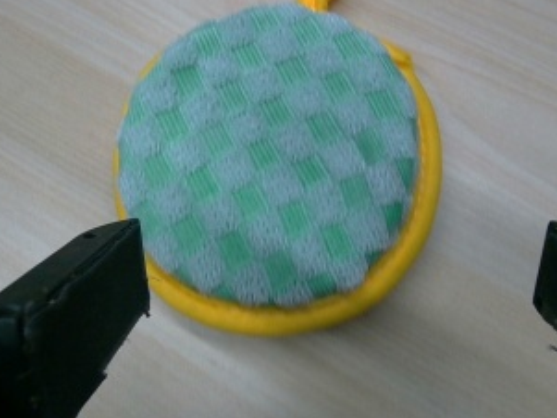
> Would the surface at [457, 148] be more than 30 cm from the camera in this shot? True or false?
False.
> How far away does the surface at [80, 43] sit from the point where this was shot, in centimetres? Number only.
18.3
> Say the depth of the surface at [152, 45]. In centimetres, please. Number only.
17.9
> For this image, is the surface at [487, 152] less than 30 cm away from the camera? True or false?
True.
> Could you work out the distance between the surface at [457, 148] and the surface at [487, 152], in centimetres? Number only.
1.2
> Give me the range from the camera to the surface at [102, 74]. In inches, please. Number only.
7.0
